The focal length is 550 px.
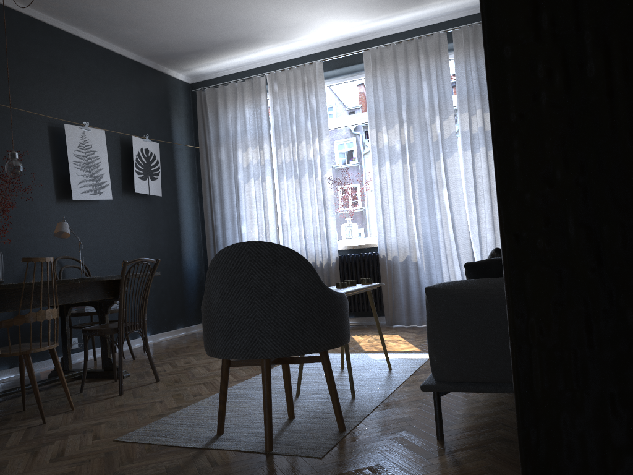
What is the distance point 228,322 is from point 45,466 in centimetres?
91

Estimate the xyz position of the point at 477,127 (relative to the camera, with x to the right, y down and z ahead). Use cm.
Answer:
(149, -109, 506)

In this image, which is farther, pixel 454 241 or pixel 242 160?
pixel 242 160

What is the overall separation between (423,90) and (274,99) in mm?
1605

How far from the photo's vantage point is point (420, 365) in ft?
11.3

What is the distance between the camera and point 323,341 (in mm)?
2172

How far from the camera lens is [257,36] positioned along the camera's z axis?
550cm

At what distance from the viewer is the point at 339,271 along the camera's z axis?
5731 mm

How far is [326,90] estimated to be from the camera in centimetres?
612

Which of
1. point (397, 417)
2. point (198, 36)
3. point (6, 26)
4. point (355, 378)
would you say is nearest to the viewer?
point (397, 417)

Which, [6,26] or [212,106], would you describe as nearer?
[6,26]

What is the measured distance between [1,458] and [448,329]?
190 centimetres

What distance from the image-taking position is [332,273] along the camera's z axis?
5.65 meters

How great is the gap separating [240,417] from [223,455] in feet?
1.60

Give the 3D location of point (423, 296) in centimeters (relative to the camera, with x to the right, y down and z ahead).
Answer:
(103, 49, 530)

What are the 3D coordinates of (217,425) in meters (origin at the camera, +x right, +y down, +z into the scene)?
(-0.42, 0.77, 2.36)

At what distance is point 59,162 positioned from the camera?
4.75m

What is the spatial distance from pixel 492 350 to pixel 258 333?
2.82ft

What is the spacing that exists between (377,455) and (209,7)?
419cm

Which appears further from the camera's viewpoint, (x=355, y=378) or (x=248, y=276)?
(x=355, y=378)

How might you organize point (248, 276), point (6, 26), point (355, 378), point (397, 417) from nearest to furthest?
point (248, 276) → point (397, 417) → point (355, 378) → point (6, 26)

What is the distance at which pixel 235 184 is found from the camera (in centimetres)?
614

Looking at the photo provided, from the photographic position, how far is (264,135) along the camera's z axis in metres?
6.04
